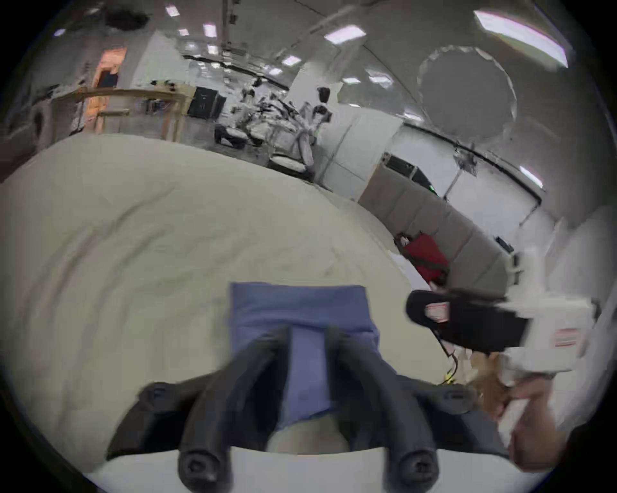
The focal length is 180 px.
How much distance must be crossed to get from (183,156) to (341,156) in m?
3.018

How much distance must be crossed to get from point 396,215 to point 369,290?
2.505 ft

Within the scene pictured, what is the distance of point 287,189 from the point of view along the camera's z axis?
2.569 ft

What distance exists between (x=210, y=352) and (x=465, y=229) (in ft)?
3.353

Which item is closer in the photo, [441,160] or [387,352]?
[387,352]

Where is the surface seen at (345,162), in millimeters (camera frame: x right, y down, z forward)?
(651, -1519, 2994)

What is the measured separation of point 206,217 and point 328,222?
0.439 metres

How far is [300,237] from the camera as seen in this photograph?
47.9 centimetres

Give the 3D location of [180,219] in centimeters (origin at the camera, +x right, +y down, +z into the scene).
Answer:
(-25.6, -5.6, 30.4)

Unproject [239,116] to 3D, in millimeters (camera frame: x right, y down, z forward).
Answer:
(-1344, -2529, 2778)

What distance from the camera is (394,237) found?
91.3cm

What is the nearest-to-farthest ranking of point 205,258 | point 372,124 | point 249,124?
point 205,258
point 372,124
point 249,124

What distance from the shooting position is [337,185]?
3.133 meters

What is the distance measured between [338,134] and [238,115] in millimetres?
1982

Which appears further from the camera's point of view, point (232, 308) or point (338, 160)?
point (338, 160)

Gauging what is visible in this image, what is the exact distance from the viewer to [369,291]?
43.3 centimetres

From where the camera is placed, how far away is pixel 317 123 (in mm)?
2061

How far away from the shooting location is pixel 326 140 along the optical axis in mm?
3338

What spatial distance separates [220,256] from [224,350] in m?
0.161

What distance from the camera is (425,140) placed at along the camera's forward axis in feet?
18.326

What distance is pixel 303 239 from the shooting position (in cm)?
47.7

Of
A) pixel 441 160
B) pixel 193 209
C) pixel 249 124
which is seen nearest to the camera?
pixel 193 209

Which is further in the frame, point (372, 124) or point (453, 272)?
point (372, 124)
